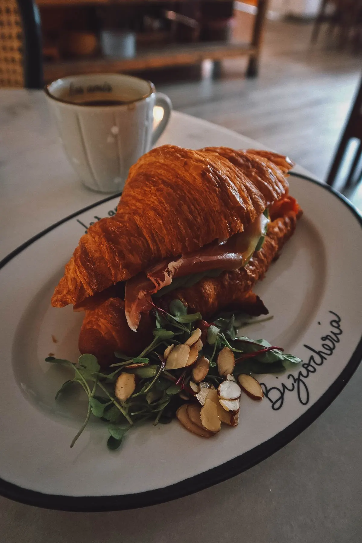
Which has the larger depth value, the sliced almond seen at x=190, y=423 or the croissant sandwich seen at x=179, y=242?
croissant sandwich
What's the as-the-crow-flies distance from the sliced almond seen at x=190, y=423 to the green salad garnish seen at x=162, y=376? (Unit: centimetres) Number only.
2.9
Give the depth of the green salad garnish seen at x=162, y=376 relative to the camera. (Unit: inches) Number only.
10.2
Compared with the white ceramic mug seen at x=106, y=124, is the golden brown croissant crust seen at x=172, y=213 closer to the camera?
yes
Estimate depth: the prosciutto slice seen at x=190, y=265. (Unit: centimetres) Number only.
29.7
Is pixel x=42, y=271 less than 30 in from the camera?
yes
